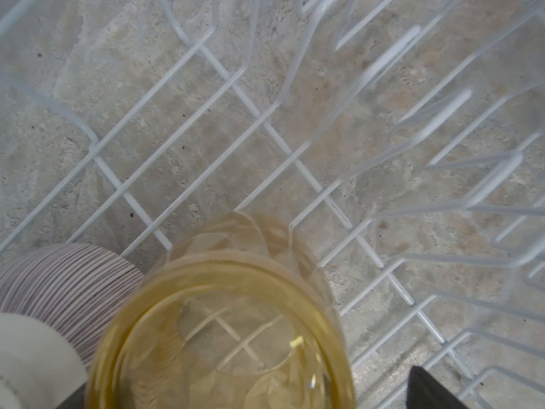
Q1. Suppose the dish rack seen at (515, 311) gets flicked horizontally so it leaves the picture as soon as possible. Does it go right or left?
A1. right

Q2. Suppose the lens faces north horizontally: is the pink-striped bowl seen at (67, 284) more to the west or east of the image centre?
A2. west

